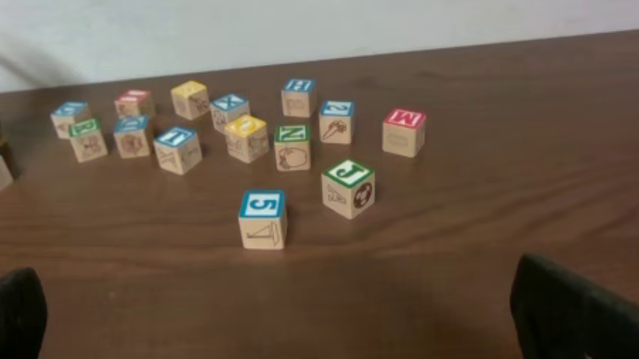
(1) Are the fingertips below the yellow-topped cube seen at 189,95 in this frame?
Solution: Yes.
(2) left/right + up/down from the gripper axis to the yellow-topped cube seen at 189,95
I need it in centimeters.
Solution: The in-plane displacement from the gripper axis to the yellow-topped cube seen at 189,95 amounts to 8.8 cm left and 9.5 cm down.
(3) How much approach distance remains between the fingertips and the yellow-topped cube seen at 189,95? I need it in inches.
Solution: Roughly 15.7 in ahead of the tips.
